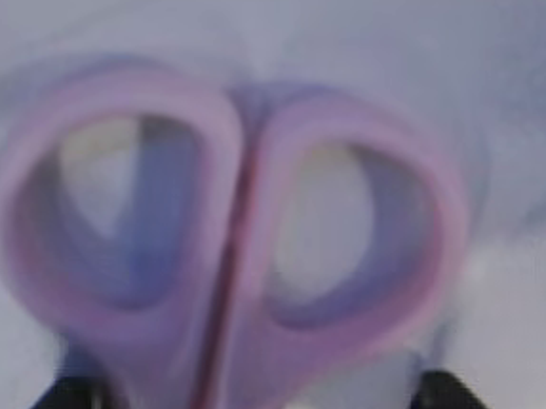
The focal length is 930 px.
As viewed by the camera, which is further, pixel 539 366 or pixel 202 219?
pixel 539 366

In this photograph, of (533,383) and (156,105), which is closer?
(156,105)

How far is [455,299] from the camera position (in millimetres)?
117

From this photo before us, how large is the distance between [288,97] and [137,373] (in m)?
0.037

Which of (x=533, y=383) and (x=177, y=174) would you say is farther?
(x=533, y=383)

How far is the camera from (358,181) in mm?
105

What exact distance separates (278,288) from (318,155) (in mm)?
18

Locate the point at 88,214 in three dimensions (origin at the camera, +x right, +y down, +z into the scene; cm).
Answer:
(-2.0, 0.1, 10.3)

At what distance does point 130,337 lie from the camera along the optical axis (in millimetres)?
107

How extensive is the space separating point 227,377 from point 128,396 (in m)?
0.012

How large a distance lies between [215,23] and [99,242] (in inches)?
1.10

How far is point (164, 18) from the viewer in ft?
0.317

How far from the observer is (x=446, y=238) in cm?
10.9

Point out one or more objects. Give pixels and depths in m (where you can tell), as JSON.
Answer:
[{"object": "scissors", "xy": [223, 263], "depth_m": 0.105}, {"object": "clear sheet", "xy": [501, 194]}]

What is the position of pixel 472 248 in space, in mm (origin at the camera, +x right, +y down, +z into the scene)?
(24, 5, 113)

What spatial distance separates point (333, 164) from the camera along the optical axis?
103mm

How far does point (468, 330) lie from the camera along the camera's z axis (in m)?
0.119

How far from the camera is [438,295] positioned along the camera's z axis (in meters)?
0.113
